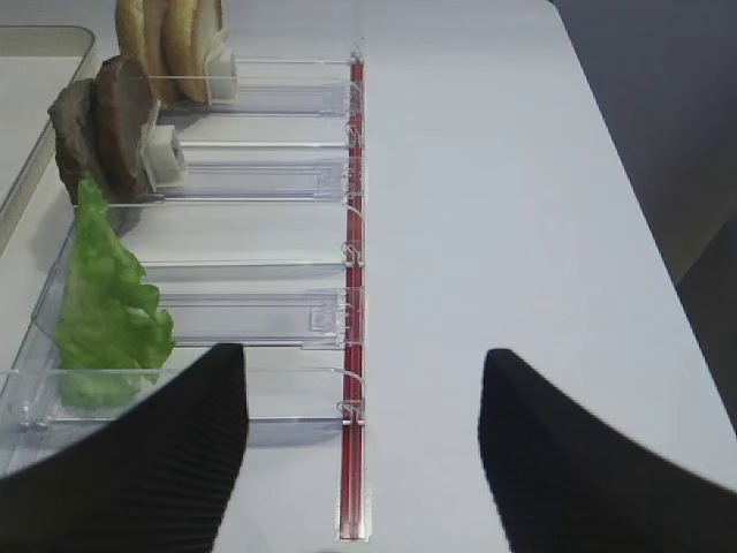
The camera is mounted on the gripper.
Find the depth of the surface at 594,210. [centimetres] 38.5 centimetres
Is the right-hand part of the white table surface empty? Yes, the right-hand part of the white surface is clear of objects.
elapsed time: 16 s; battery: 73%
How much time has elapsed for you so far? 16 seconds
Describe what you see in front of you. A clear plastic rack on a white table holds burger ingredients, including lettuce, brown patties and bread, with two dark gripper fingers in the foreground.
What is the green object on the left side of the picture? It is a piece of lettuce.
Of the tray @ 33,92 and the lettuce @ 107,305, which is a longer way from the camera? The tray
